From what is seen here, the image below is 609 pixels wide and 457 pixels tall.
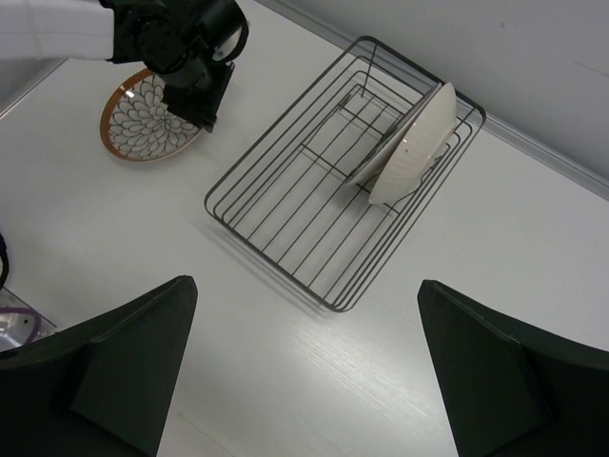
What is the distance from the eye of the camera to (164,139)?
2.116 ft

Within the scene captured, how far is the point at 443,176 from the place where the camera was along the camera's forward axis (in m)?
0.671

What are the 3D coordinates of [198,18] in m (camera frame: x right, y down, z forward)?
(-0.118, -0.223, 0.386)

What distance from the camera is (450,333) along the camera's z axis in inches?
4.55

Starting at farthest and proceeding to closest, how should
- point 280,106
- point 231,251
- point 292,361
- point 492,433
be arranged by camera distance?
point 280,106 → point 231,251 → point 292,361 → point 492,433

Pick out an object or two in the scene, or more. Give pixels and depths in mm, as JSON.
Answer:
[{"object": "dish rack", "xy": [273, 253], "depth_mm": 603}]

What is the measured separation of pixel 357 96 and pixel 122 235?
0.482 m

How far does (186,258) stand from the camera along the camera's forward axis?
0.592 metres

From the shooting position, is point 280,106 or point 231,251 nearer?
point 231,251

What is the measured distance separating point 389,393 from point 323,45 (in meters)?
0.649

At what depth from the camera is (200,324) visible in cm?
56.2

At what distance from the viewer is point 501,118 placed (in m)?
0.755

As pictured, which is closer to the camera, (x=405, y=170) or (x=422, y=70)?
(x=405, y=170)

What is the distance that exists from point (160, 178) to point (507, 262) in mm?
603

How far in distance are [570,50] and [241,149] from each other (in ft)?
1.833

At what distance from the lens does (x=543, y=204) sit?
0.669 meters

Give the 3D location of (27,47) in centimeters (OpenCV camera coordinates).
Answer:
(-22.7, -14.9, 29.6)

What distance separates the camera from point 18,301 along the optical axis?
553mm
